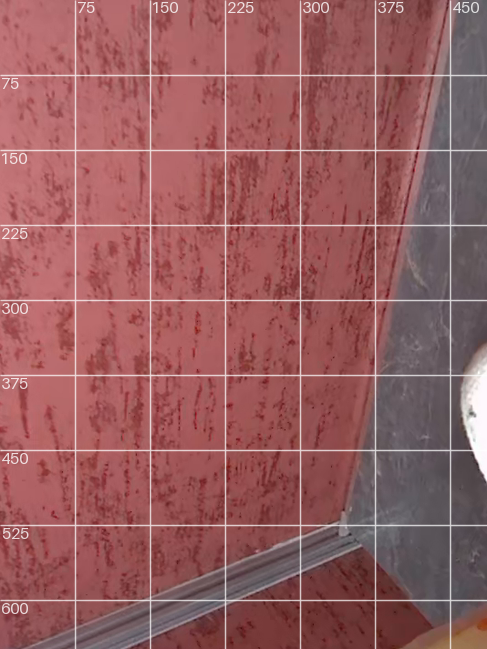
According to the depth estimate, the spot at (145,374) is 64 cm from the camera.
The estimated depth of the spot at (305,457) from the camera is 82 cm.
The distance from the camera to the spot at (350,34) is 55 cm.
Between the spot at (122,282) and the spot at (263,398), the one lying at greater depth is the spot at (263,398).
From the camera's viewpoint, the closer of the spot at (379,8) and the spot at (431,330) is the spot at (379,8).
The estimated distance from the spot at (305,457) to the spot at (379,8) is 54 cm.
